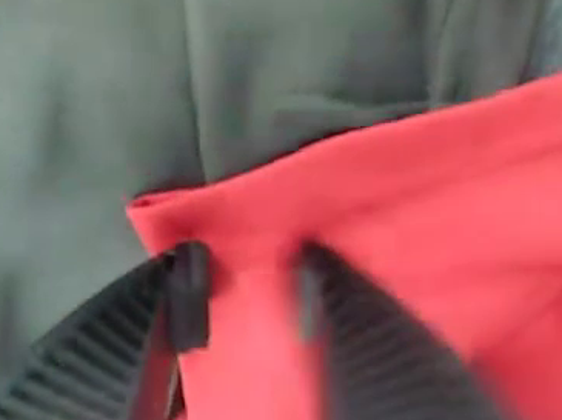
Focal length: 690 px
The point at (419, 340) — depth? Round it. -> Approx. 10 cm.
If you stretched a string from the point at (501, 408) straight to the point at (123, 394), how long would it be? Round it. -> Approx. 5 cm.
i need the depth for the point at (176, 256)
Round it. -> Approx. 12 cm.
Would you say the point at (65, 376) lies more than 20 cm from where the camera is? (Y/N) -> N.
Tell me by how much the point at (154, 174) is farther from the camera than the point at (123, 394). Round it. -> Approx. 3 cm.
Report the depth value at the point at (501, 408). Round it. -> Approx. 9 cm.
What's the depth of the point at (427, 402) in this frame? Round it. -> Approx. 9 cm.
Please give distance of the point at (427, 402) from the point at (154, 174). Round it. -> Approx. 6 cm.
